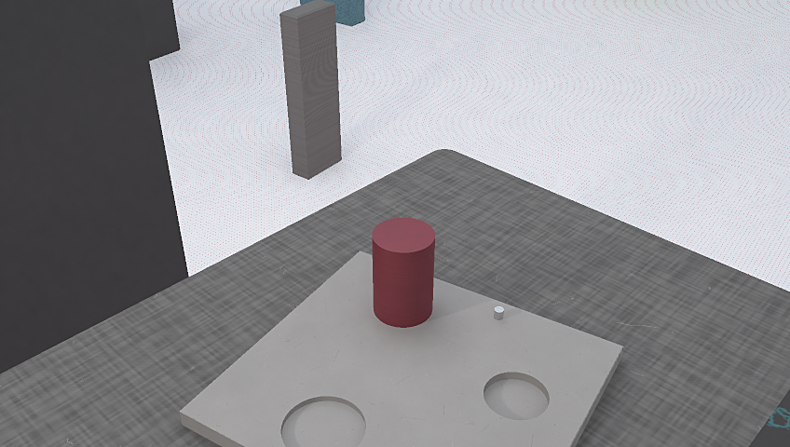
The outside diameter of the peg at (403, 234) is 0.04 m.
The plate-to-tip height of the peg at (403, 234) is 0.06 m.
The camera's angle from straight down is 57°.
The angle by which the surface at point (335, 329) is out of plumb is 90°.
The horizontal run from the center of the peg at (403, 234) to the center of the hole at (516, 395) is 0.11 m.
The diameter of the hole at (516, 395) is 0.04 m.
